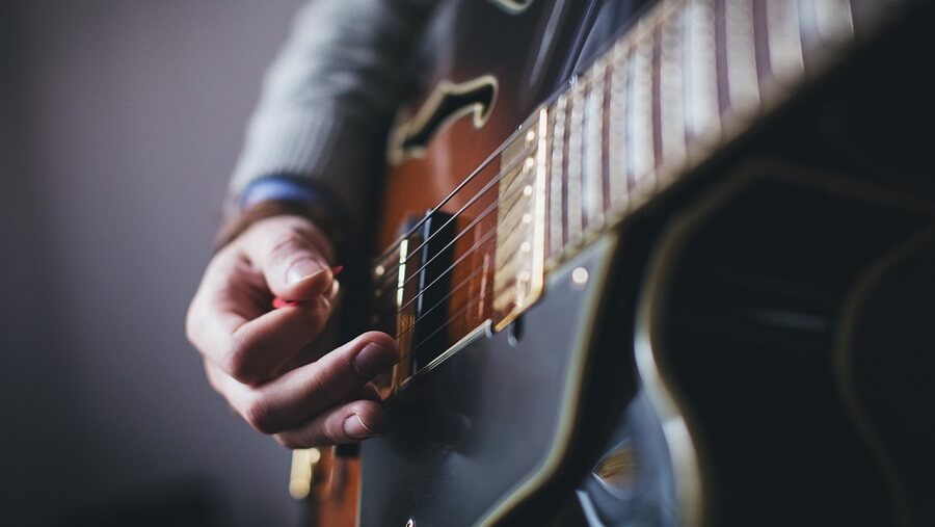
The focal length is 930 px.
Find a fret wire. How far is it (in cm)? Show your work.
Pixel: (618, 127)
Endpoints: (618, 208), (620, 42)
Size in pixels = sqrt((620 - 618)^2 + (208 - 42)^2) = 166 px
Real size: about 5.2 cm
Depth = focal length * real size / size in pixels = 930 * 5.2 / 166 = 29.1 cm
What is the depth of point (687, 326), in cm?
32.0
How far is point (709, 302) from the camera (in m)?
0.32
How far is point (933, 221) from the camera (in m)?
0.30
